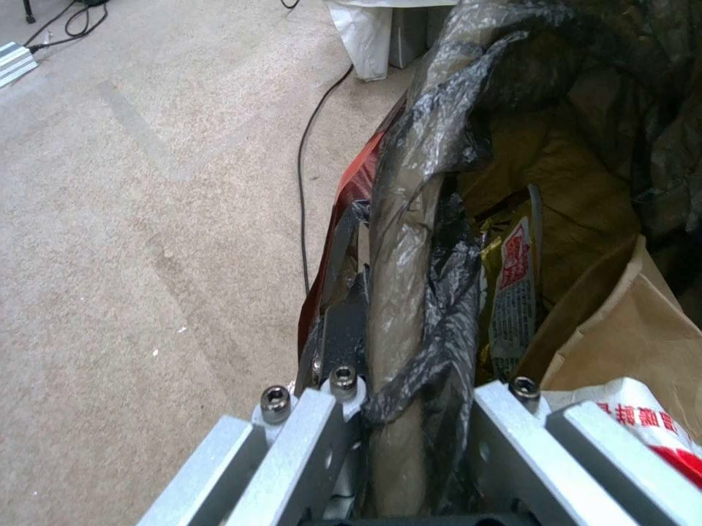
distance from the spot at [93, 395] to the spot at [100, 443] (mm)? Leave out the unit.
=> 56
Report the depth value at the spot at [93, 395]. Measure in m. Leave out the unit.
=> 0.44
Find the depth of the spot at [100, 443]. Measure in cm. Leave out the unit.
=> 40
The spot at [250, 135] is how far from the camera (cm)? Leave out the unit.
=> 73
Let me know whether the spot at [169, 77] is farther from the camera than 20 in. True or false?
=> True
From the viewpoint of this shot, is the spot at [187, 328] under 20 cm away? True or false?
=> False
